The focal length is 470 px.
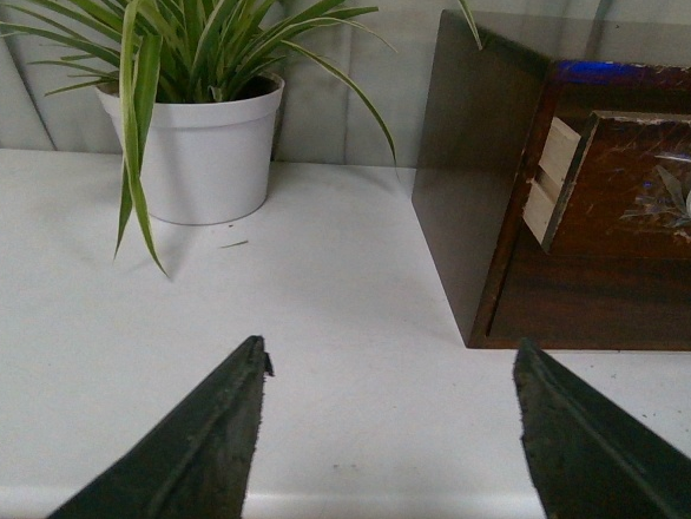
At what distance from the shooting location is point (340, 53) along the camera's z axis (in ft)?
1.725

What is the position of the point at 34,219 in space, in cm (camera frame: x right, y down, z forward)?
(-30.8, -3.9, 45.9)

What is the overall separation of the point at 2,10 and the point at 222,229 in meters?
0.333

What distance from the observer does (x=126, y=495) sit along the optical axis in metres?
0.059

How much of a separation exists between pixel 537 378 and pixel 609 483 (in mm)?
22

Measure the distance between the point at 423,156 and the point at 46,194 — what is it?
40.9 centimetres

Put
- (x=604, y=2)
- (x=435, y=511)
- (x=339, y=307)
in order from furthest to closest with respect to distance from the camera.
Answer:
(x=604, y=2)
(x=339, y=307)
(x=435, y=511)

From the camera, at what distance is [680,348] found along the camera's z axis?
0.357 metres

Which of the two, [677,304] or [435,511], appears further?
[677,304]

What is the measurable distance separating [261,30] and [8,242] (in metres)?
0.303

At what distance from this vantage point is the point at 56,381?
0.969 ft

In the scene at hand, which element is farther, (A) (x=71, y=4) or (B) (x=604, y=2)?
(B) (x=604, y=2)

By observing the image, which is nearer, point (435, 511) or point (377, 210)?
point (435, 511)

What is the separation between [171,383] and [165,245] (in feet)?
0.566

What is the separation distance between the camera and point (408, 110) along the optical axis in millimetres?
572

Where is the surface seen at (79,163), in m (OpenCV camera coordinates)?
(-0.331, -0.120, 0.580)

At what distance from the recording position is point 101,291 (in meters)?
0.372

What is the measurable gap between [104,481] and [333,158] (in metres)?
0.579

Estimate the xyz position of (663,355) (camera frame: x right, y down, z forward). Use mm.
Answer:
(241, 73, 355)

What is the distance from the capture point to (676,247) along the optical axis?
0.256 meters

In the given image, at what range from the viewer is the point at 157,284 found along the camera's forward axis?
0.387 metres

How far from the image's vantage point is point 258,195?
49.8 centimetres

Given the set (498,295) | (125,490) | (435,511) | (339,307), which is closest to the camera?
(125,490)
